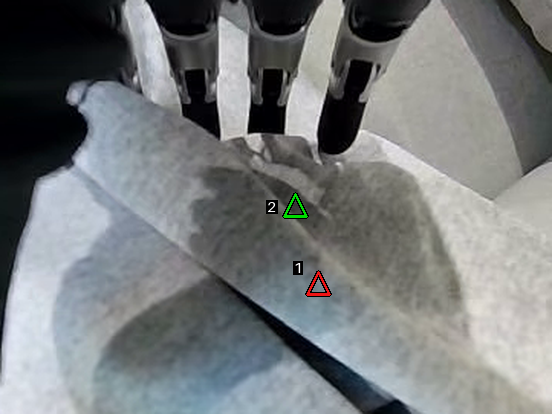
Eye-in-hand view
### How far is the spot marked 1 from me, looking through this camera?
11.4cm

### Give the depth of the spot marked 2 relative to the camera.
15.9cm

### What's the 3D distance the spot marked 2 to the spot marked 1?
4.9cm

